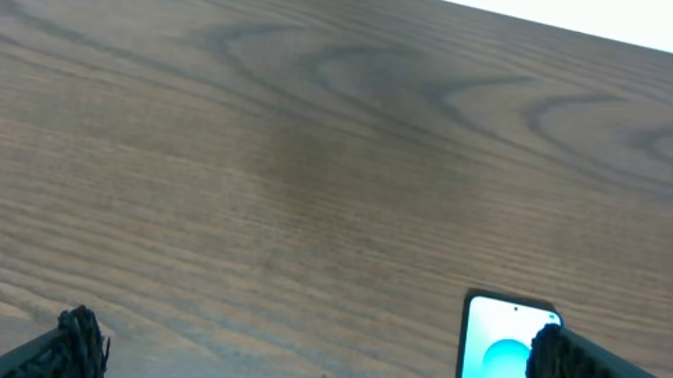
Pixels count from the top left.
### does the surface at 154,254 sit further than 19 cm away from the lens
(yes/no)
yes

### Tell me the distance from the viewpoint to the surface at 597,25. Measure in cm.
43.8 cm

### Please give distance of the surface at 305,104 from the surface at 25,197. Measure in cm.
23.1 cm

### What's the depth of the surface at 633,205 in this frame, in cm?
39.9 cm

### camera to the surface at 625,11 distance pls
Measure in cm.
41.7 cm

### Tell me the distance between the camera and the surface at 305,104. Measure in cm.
38.6 cm

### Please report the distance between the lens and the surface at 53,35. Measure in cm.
37.4 cm

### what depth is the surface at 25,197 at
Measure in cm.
33.1 cm

